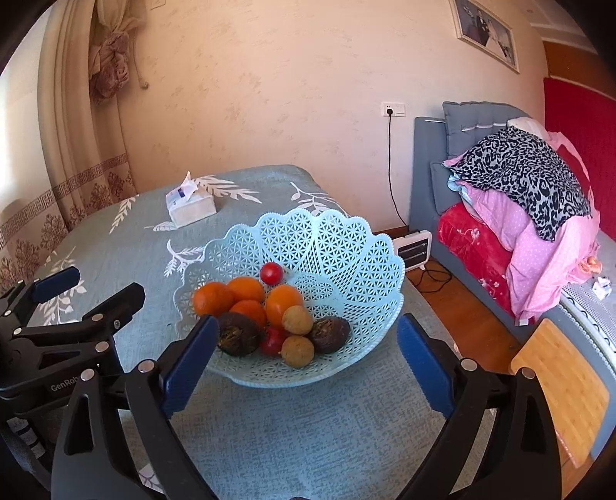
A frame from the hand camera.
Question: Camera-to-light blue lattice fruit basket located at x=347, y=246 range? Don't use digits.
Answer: ten inches

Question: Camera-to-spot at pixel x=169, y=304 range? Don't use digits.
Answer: ten inches

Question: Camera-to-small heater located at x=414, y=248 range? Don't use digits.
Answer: fifty inches

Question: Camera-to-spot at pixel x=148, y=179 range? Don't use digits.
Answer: forty-one inches

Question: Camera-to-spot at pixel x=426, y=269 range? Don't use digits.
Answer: fifty-three inches

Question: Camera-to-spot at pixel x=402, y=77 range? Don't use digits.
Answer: forty-two inches

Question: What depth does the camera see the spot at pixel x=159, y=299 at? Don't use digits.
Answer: eleven inches

